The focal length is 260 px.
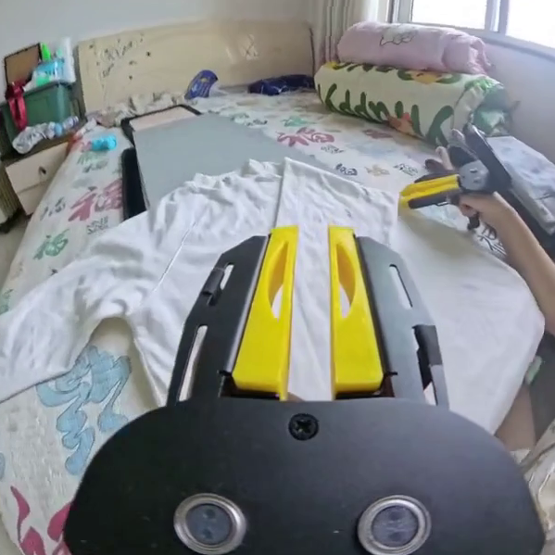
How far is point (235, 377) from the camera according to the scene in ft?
0.23

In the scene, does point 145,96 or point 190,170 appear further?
point 145,96

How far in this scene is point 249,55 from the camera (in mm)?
1983

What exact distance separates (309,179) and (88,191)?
2.631ft

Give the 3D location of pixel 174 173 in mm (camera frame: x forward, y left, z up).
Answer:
(785, 351, 327)

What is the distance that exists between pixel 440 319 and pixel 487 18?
2257 millimetres

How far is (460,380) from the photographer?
0.978ft

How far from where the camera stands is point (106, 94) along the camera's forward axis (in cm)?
162.5

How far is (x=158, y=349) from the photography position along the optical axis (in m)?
0.37

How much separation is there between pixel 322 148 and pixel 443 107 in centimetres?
60.1

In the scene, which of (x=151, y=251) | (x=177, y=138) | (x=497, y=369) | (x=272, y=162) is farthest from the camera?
(x=177, y=138)

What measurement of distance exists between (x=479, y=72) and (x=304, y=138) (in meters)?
0.99

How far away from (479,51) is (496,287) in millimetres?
1279

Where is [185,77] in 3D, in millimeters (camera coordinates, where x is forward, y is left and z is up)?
(1853, 921, 1770)

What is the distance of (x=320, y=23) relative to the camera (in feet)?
5.60

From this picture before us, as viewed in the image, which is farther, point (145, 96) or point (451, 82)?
point (145, 96)

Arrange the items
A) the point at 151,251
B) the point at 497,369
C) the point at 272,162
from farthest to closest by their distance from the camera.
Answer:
the point at 272,162 → the point at 151,251 → the point at 497,369

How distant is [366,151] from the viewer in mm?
875

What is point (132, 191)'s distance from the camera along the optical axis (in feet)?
2.38

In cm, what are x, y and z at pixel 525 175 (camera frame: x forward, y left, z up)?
(47.7, -70.4, 25.1)

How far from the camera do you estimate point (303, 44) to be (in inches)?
82.34

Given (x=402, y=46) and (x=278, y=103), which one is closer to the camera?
(x=402, y=46)

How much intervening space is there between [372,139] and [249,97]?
1.36 m
